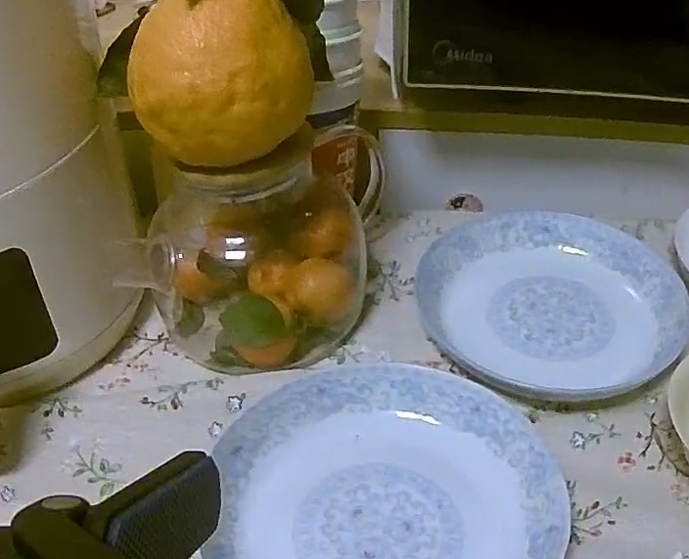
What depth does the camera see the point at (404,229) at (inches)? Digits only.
20.6

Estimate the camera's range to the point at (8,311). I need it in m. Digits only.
0.369

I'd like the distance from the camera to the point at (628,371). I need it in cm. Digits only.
40.4

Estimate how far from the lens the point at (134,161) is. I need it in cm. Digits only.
46.8

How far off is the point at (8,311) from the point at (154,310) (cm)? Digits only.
11.5

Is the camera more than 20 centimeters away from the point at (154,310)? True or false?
True.

